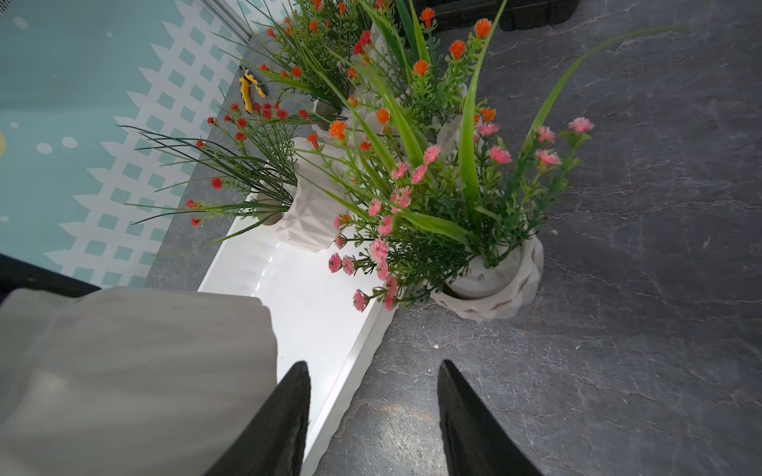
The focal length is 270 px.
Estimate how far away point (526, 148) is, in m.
0.13
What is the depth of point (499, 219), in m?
0.14
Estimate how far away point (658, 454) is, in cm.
16.7
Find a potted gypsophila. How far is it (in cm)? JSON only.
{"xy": [445, 202], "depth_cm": 13.9}
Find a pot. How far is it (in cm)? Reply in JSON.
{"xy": [504, 286], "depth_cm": 17.6}
